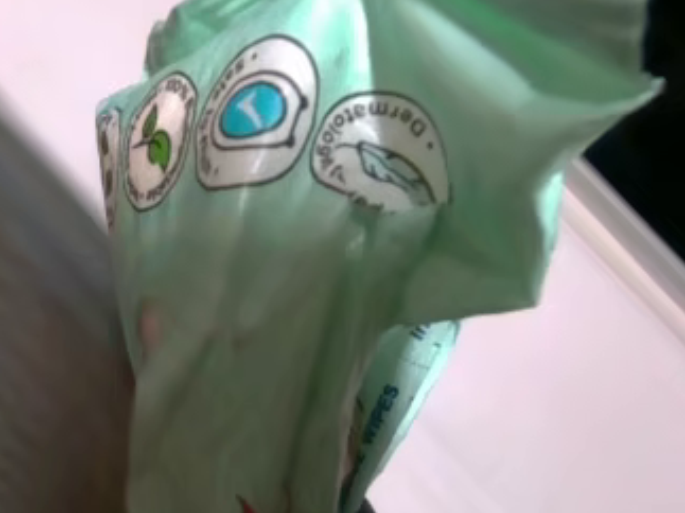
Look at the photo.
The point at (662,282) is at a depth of 0.50 m.
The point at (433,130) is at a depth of 0.08 m.
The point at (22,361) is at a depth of 0.35 m.
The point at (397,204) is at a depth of 0.07 m.
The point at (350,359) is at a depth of 0.07 m.
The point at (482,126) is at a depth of 0.07 m.
